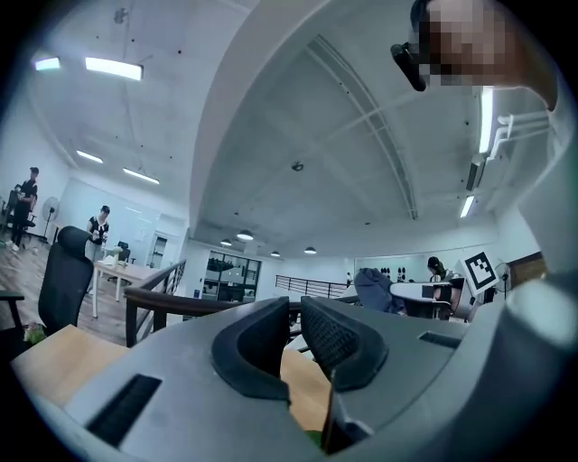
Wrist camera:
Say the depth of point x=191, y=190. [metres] 1.76 m
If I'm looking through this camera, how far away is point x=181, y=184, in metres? 3.58 m
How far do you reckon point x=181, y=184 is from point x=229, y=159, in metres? 2.32 m
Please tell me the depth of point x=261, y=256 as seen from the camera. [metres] 6.54 m
